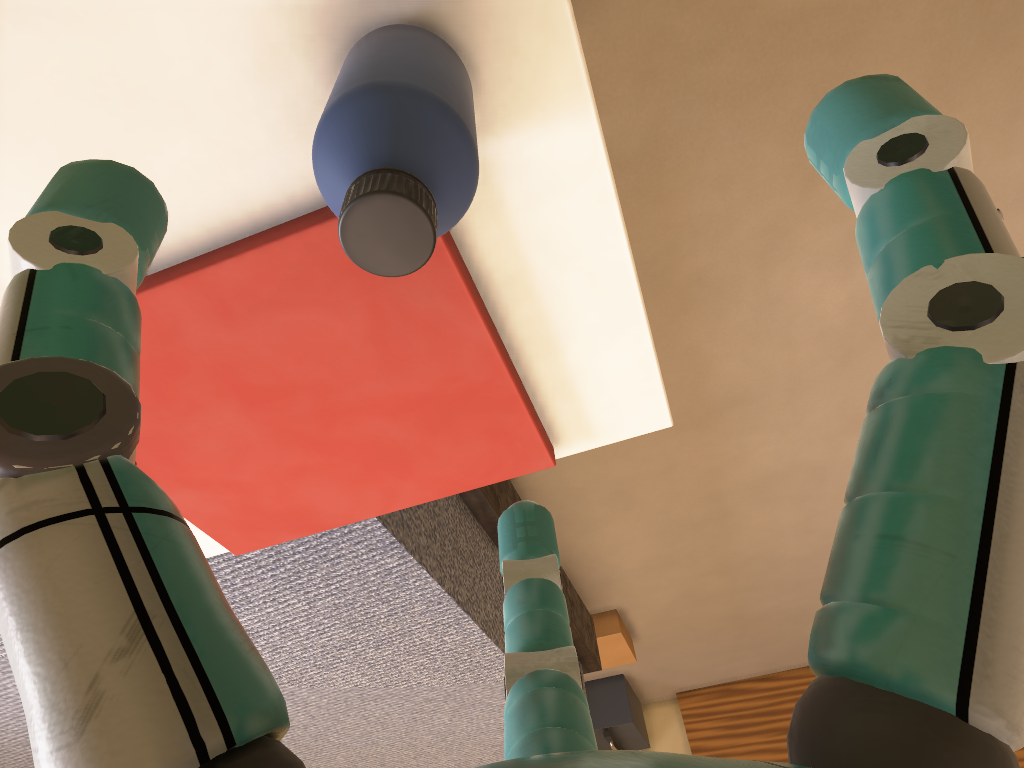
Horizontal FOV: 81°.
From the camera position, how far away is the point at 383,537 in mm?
916

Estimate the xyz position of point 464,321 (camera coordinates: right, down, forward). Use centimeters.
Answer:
(-2.6, -3.4, 32.0)

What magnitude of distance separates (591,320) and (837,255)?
1.07 m

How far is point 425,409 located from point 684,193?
0.88 meters

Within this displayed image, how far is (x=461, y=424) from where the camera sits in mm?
376

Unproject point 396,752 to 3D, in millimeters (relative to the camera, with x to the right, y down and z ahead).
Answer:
(-319, 1019, 1649)

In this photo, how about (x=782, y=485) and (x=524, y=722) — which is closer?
(x=524, y=722)

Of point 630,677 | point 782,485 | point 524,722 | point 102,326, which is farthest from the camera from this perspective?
point 630,677

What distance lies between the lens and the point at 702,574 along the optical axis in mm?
2084

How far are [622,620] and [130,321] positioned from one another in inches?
96.10

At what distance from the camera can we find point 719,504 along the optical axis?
178.9 centimetres

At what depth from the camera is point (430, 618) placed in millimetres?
1113

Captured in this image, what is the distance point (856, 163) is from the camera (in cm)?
8.0

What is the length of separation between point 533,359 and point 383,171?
0.21m

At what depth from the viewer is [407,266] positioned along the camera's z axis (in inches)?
6.98

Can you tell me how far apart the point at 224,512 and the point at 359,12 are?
33.2cm

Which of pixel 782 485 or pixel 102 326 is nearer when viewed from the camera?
pixel 102 326

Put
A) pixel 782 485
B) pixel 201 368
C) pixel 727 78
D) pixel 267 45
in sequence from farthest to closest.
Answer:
pixel 782 485
pixel 727 78
pixel 201 368
pixel 267 45

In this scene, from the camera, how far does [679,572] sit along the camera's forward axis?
6.760 feet

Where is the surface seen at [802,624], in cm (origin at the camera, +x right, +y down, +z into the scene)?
(119.2, 98.7, 244.6)

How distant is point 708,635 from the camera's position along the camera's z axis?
8.033 ft

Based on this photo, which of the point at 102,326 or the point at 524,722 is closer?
the point at 102,326

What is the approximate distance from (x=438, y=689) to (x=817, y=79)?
1414 millimetres
